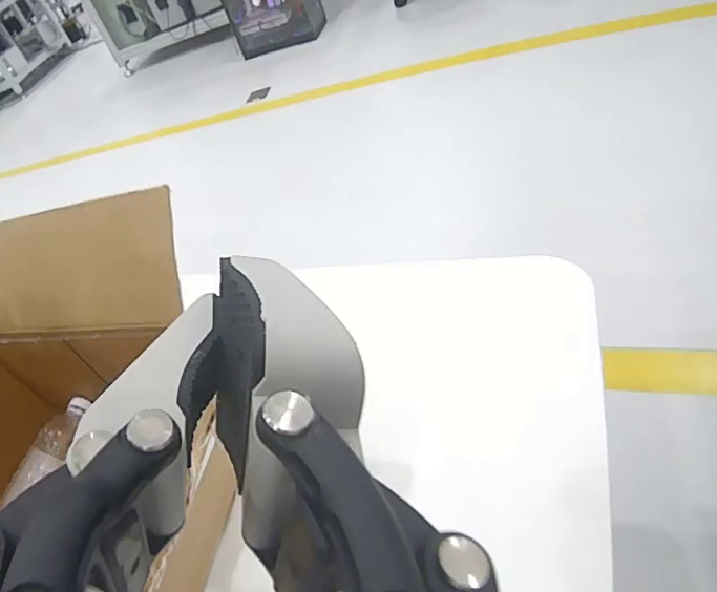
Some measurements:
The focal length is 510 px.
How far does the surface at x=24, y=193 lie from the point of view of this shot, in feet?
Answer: roughly 8.7 ft
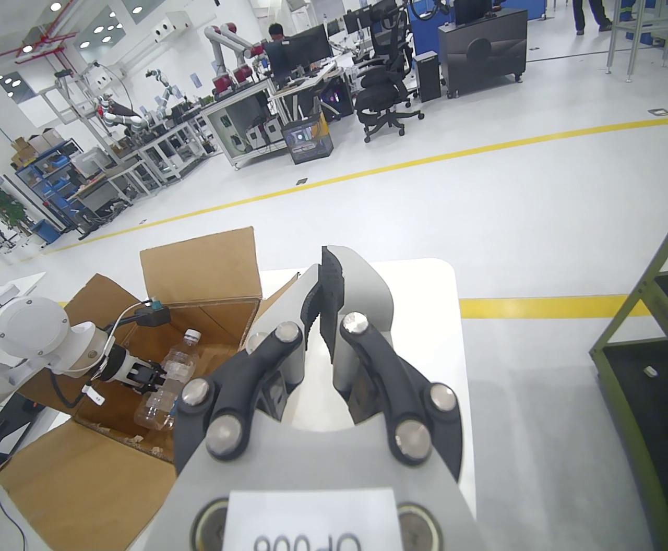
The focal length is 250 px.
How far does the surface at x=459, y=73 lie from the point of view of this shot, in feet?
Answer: roughly 8.5 ft
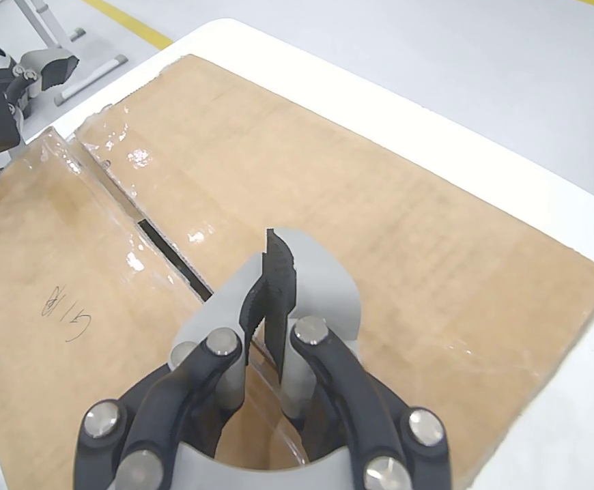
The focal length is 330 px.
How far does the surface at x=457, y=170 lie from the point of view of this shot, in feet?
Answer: roughly 1.2 ft
